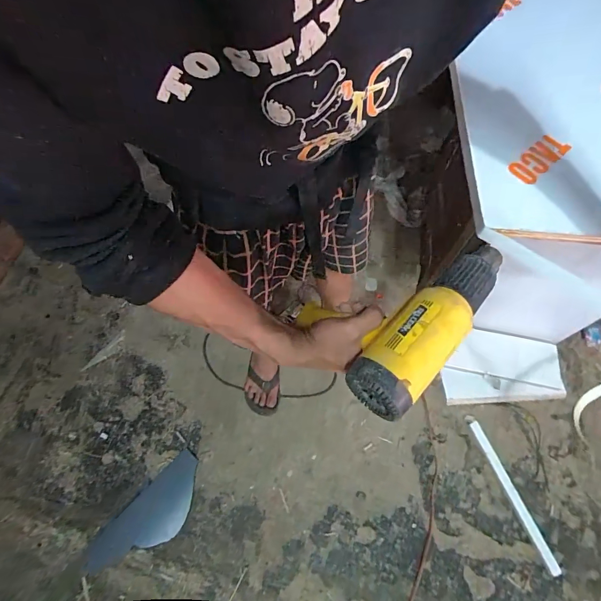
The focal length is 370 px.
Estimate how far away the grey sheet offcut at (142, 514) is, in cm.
102.9
